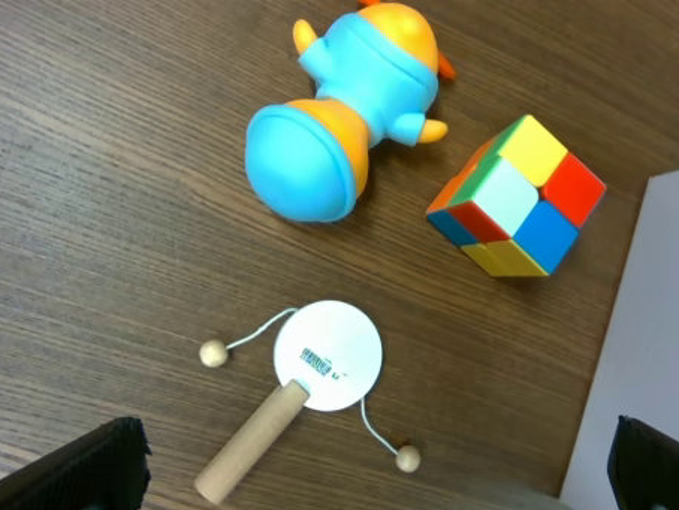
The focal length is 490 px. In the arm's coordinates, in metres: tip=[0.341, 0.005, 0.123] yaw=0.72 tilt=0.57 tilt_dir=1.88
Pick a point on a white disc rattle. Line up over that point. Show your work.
White disc rattle: pixel (328, 349)
Spot straight below the gripper: (305, 362)
Gap right in the picture ≈ 0.010 m
Gap up in the picture ≈ 0.006 m
Picture right, in the arm's axes = (cos(yaw), sin(yaw)) = (cos(0.72), sin(0.72)) = (0.752, 0.659)
Picture up, in the arm's axes = (-sin(yaw), cos(yaw)) = (-0.659, 0.752)
Move = gap right · picture right + gap up · picture up = 0.010 · (0.752, 0.659) + 0.006 · (-0.659, 0.752) = (0.004, 0.011) m
Target = tip + move = (0.341, 0.005) + (0.004, 0.011) = (0.345, 0.016) m
Distance to move = √(0.004² + 0.011²) = 0.012 m
Lined up to begin with (within 0.02 m)? 0.012 < 0.02, so yes
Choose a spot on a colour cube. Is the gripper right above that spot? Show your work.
Colour cube: pixel (510, 210)
Spot straight below the gripper: (305, 362)
Gap right in the picture ≈ 0.079 m
Gap up in the picture ≈ 0.065 m
Picture right, in the arm's axes = (cos(yaw), sin(yaw)) = (cos(0.72), sin(0.72)) = (0.752, 0.659)
Picture up, in the arm's axes = (-sin(yaw), cos(yaw)) = (-0.659, 0.752)
Move = gap right · picture right + gap up · picture up = 0.079 · (0.752, 0.659) + 0.065 · (-0.659, 0.752) = (0.017, 0.101) m
Target = tip + move = (0.341, 0.005) + (0.017, 0.101) = (0.358, 0.106) m
Distance to move = √(0.017² + 0.101²) = 0.102 m
Lined up (within 0.02 m)? 0.102 ≥ 0.02, so no
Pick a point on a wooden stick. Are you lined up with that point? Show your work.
Wooden stick: pixel (219, 479)
Spot straight below the gripper: (305, 362)
Gap right in the picture ≈ -0.035 m
Gap up in the picture ≈ -0.046 m
Picture right, in the arm's axes = (cos(yaw), sin(yaw)) = (cos(0.72), sin(0.72)) = (0.752, 0.659)
Picture up, in the arm's axes = (-sin(yaw), cos(yaw)) = (-0.659, 0.752)
Move = gap right · picture right + gap up · picture up = -0.035 · (0.752, 0.659) + (-0.046) · (-0.659, 0.752) = (0.004, -0.058) m
Target = tip + move = (0.341, 0.005) + (0.004, -0.058) = (0.345, -0.053) m
Distance to move = √(0.004² + (-0.058)²) = 0.058 m
Lined up (within 0.02 m)? 0.058 ≥ 0.02, so no
